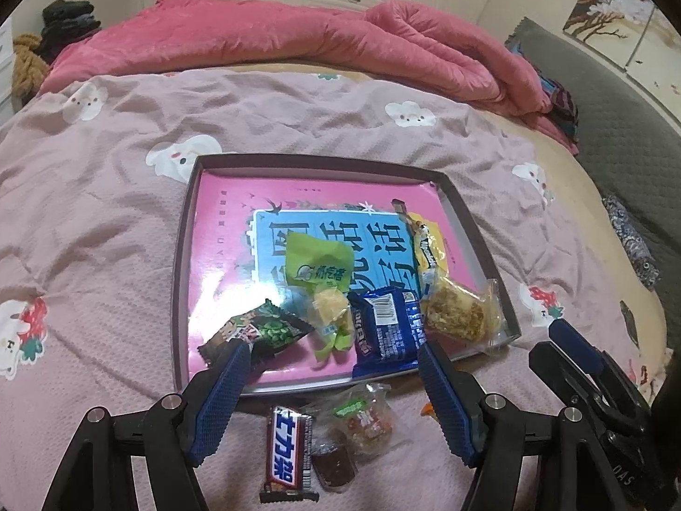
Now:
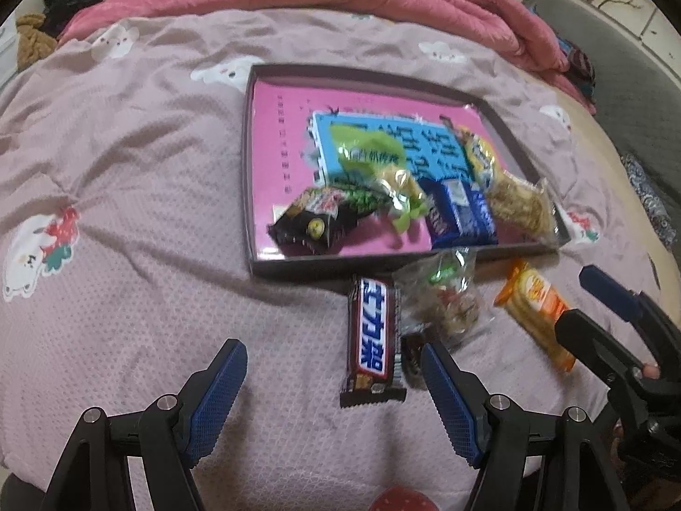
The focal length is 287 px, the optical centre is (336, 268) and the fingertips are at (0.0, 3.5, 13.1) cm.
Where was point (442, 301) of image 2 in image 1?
[349, 430]
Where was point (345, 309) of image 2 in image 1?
[263, 429]
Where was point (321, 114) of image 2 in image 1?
[262, 213]
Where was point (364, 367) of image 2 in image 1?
[277, 478]
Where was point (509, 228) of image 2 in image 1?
[445, 338]
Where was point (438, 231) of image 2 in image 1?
[363, 350]
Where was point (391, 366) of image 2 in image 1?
[300, 479]
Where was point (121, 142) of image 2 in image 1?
[77, 242]
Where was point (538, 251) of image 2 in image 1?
[478, 355]
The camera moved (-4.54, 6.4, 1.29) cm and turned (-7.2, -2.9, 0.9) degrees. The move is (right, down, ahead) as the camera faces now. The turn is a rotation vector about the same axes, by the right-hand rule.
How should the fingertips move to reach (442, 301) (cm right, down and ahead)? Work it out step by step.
Match in image 1: (349, 430)
Lens distortion: too large to triangulate
Estimated depth ≈ 16.2 cm
Right of the camera ≈ 6.3 cm
Down from the camera ≈ 2.0 cm
Offset = (right, down, depth) − fingertips = (6.3, 2.0, 16.2) − (0.0, 3.5, 13.1) = (6.3, -1.5, 3.1) cm
If I closed now, would that point be between the fingertips? no
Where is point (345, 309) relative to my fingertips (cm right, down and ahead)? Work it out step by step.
Match in image 1: (263, 429)
Lens distortion: too large to triangulate
Estimated depth ≈ 17.4 cm
Right of the camera = (x − centre x) × depth / focal length = (345 − 336) × 17.4 / 287 = 0.5 cm
Down from the camera = (y − centre y) × depth / focal length = (309 − 268) × 17.4 / 287 = 2.5 cm
Offset = (right, down, depth) − fingertips = (0.5, 2.5, 17.4) − (0.0, 3.5, 13.1) = (0.5, -1.0, 4.3) cm
If I closed now, would that point be between the fingertips? no
